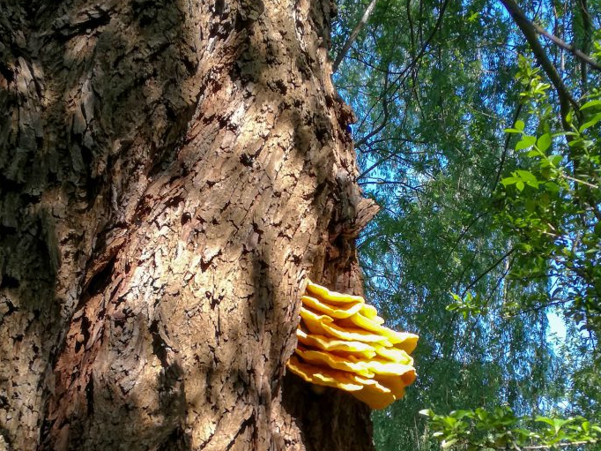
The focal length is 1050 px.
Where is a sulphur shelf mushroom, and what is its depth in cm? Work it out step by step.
Position in the image: (351, 348)
Opposite edges: (300, 311), (405, 387)
Span in pixels = sqrt((405 - 300)^2 + (387 - 311)^2) = 130 px
Physical span ≈ 27.0 cm
Depth = focal length * physical span / span in pixels = 1050 * 27.0 / 130 = 218.1 cm
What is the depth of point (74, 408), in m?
1.94
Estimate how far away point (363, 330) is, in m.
2.22
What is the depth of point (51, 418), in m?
1.95
